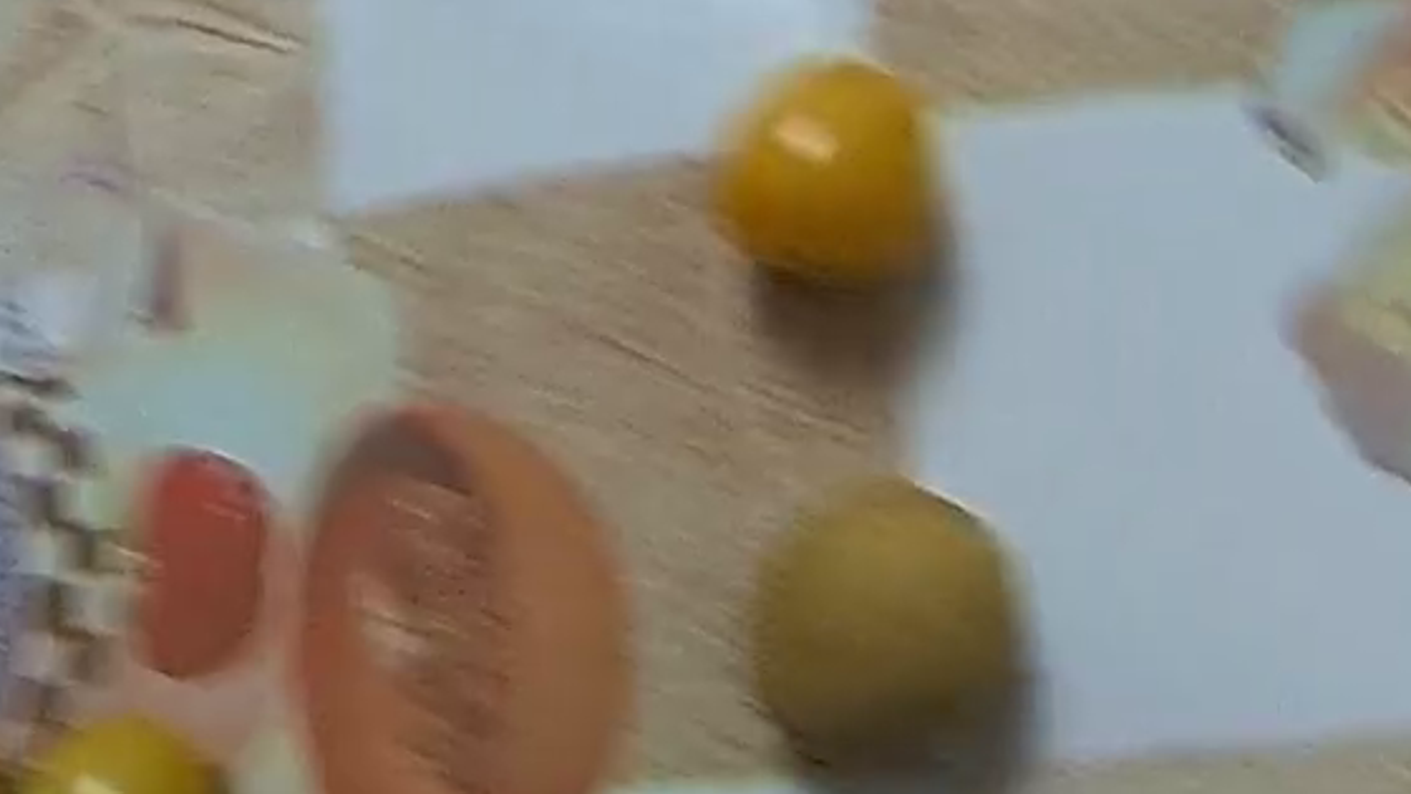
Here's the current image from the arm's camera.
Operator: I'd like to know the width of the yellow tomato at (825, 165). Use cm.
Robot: 1.9 cm
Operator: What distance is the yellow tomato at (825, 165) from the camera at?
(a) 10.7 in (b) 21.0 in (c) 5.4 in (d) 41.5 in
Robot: (c) 5.4 in
